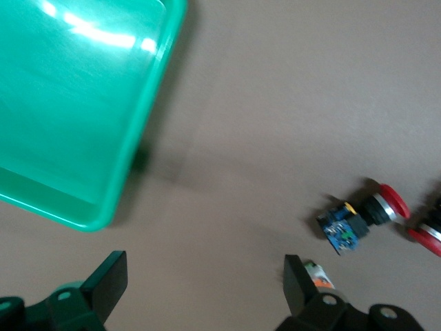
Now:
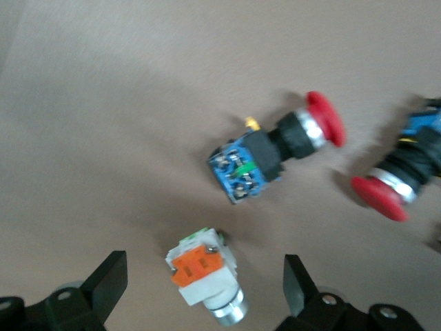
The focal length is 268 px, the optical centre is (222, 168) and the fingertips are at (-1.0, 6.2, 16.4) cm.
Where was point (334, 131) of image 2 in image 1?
[402, 209]
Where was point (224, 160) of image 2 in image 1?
[333, 230]
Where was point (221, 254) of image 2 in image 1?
[331, 284]
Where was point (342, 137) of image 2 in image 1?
[407, 212]
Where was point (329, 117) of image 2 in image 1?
[399, 202]
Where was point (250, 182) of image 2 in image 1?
[349, 242]
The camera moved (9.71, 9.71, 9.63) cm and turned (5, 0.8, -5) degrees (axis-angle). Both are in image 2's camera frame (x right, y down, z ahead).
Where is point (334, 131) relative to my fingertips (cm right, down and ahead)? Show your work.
In image 1: (402, 209)
Lens distortion: small
Corrected for the turn = (402, 209) rotated by (-5, -0.8, 5) degrees = (395, 248)
Shift in y = 248 - 131 = 117 px
Pixels from centre = 248 - 168 = 80 px
Depth = (focal length * move down - pixels from centre * move ahead) / shift = (268 * 9.71 - 80 * 9.63) / 117 = (2602.28 - 770.4) / 117 = 1831.88 / 117 = 15.7 cm
Right of the camera = (x - centre x) * depth / focal length = (334 - 222) * 15.7 / 268 = 6.6 cm
Down from the camera = (y - centre y) * depth / focal length = (131 - 168) * 15.7 / 268 = -2.2 cm
Offset = (right, down, depth) - fingertips = (6.6, -2.2, 15.7) - (-1.0, 6.2, 16.4) = (7.6, -8.4, -0.7) cm
Between the fingers? no
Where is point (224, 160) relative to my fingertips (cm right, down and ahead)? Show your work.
In image 1: (333, 230)
Lens distortion: small
Corrected for the turn = (333, 230) rotated by (-5, -0.8, 5) degrees = (325, 264)
Shift in y = 264 - 160 = 104 px
Pixels from centre = 264 - 168 = 96 px
Depth = (focal length * move down - pixels from centre * move ahead) / shift = (268 * 9.71 - 96 * 9.63) / 104 = (2602.28 - 924.48) / 104 = 1677.8 / 104 = 16.1 cm
Right of the camera = (x - centre x) * depth / focal length = (224 - 222) * 16.1 / 268 = 0.1 cm
Down from the camera = (y - centre y) * depth / focal length = (160 - 168) * 16.1 / 268 = -0.5 cm
Offset = (right, down, depth) - fingertips = (0.1, -0.5, 16.1) - (-1.0, 6.2, 16.4) = (1.1, -6.7, -0.3) cm
Between the fingers? no
